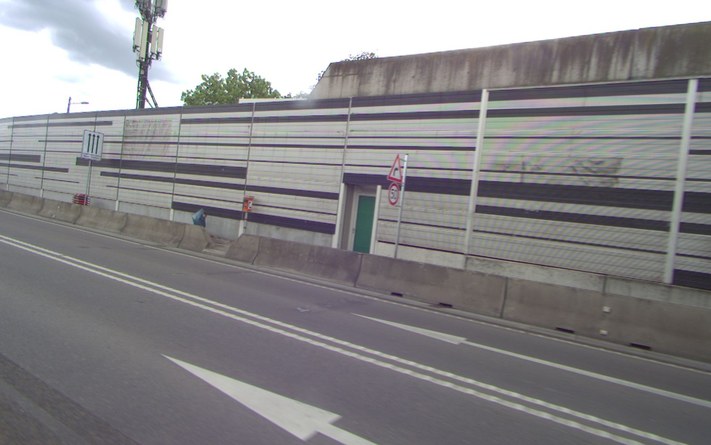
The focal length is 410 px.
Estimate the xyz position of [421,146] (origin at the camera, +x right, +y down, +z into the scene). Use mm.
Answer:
(1770, -1970, 11199)

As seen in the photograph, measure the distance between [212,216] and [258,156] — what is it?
3023 millimetres

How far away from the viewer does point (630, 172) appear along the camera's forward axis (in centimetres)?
880

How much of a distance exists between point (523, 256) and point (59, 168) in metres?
23.0

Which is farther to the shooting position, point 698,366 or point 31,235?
point 31,235

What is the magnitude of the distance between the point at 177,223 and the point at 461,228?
9.65m

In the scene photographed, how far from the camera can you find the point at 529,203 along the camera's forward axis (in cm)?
978

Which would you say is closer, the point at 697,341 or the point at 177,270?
the point at 697,341

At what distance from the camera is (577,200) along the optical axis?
9250 millimetres

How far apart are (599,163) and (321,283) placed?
270 inches

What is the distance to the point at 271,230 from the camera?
13783 mm

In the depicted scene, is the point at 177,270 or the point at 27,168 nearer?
the point at 177,270

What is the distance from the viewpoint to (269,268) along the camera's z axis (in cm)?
1169

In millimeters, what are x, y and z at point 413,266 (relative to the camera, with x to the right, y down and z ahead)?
(1379, 1001, 9747)

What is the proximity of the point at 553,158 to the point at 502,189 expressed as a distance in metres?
1.29

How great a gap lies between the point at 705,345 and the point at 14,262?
1246 cm

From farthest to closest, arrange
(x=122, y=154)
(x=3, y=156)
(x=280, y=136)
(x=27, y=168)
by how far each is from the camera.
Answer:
(x=3, y=156) > (x=27, y=168) > (x=122, y=154) > (x=280, y=136)

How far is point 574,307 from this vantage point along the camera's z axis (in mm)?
8002

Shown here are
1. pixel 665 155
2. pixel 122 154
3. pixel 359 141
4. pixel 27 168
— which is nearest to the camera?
pixel 665 155

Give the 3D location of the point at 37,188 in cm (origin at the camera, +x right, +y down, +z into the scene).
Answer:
(-1775, -185, 2258)

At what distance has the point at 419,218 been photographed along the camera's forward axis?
36.3ft

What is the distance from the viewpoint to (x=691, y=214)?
8291mm

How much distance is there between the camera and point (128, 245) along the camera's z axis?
42.9 feet
